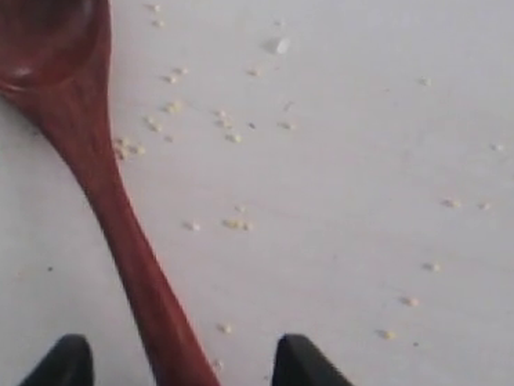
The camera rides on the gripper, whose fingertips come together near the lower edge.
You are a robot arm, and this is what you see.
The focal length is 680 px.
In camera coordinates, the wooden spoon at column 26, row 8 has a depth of 172 millimetres.
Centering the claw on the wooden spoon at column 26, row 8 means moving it 39 millimetres left and 57 millimetres up.
